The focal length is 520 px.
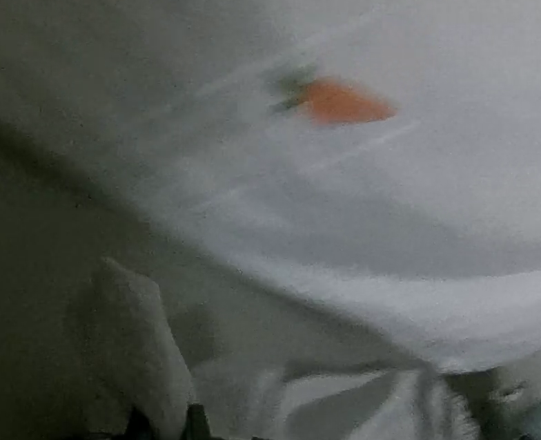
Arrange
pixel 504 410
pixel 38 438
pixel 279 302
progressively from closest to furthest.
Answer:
pixel 38 438 → pixel 279 302 → pixel 504 410

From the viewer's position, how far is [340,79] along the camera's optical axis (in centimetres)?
24.3

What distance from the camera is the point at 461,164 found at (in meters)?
0.31

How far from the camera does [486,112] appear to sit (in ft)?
0.88

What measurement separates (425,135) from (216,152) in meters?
0.12

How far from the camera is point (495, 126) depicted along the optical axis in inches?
11.06

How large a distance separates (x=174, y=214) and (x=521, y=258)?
0.32m

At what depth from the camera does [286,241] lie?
1.197 feet

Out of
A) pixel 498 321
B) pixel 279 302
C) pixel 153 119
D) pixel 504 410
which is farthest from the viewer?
pixel 504 410

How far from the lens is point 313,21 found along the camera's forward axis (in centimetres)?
21.1

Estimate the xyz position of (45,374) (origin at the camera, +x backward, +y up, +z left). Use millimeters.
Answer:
(-219, -72, 104)

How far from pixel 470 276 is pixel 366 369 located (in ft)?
0.47

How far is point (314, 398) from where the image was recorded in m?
0.40

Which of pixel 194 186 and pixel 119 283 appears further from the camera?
pixel 194 186

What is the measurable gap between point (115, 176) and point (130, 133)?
38mm

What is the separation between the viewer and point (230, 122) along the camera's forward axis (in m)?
0.26

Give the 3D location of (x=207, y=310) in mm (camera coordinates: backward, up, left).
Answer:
(-340, -60, 42)

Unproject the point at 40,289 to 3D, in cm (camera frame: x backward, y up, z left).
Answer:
(-24.2, -3.4, 11.6)

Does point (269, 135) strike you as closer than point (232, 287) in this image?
Yes

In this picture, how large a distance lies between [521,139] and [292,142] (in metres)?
0.15

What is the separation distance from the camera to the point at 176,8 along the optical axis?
0.20 m

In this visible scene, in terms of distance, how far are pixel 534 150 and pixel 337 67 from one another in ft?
0.51

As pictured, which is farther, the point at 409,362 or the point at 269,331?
the point at 409,362
